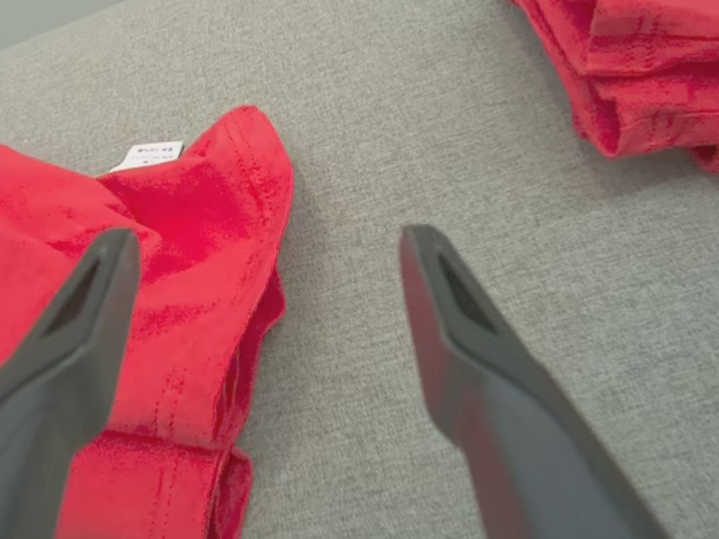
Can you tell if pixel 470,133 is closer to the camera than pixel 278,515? no
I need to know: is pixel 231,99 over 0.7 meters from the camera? no
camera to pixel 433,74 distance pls 0.288 meters
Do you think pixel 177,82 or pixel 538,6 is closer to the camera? pixel 538,6
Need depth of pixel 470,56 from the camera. 0.290 meters
